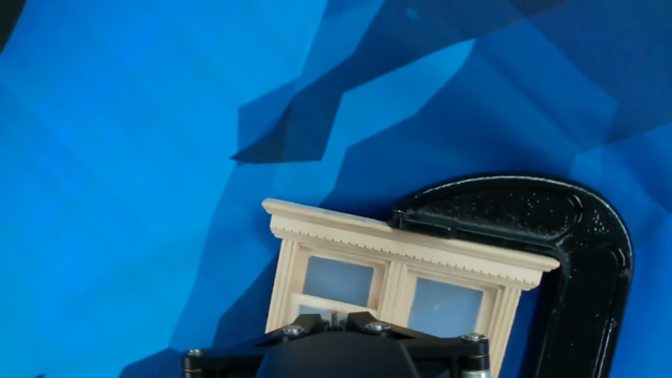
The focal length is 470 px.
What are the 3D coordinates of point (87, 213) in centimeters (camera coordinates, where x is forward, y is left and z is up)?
(29.1, 15.4, -1.1)

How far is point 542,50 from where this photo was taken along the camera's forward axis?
0.265 m

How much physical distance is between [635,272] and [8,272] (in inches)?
14.94

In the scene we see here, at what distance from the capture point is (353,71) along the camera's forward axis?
27.2 cm

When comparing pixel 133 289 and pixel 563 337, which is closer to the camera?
pixel 563 337

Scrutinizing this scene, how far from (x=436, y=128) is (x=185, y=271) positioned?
6.83 inches

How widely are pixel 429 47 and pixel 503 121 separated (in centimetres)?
5.9

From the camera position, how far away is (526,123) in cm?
26.9

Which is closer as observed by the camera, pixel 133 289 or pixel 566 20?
pixel 566 20

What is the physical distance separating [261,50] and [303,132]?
0.053 metres

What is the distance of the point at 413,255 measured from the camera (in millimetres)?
270

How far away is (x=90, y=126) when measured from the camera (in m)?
0.285

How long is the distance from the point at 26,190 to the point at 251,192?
139mm

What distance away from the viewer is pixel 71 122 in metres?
0.286

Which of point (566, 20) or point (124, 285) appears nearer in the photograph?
point (566, 20)

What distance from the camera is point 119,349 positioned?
29.9 cm

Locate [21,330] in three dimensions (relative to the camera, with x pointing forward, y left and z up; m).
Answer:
(0.302, 0.203, -0.086)

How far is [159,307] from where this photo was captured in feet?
0.966

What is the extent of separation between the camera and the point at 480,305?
10.88 inches

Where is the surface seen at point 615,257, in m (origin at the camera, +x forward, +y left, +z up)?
(0.265, -0.154, -0.035)

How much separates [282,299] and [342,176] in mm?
80
